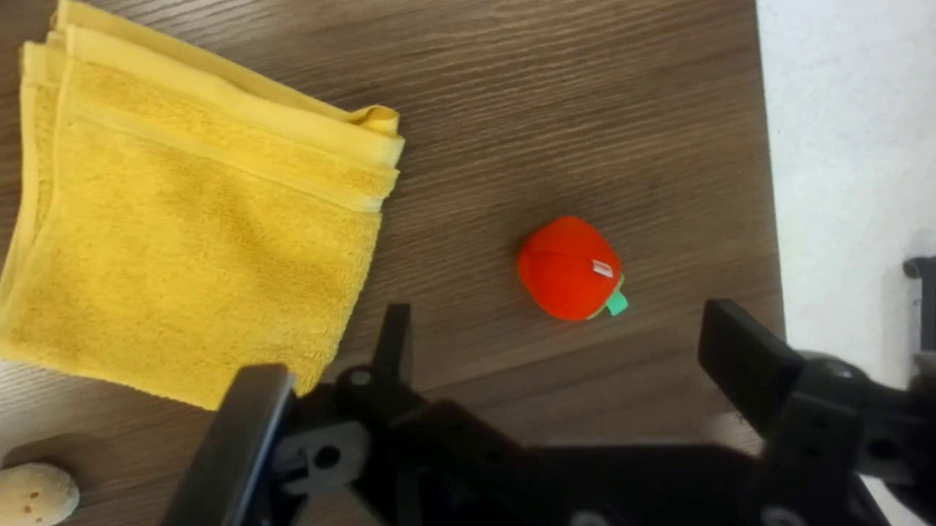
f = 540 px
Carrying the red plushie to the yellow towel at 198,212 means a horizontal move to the left in the frame.
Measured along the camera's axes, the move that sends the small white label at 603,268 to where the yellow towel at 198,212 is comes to 20.5 centimeters left, 2.8 centimeters up and 0.1 centimeters back.
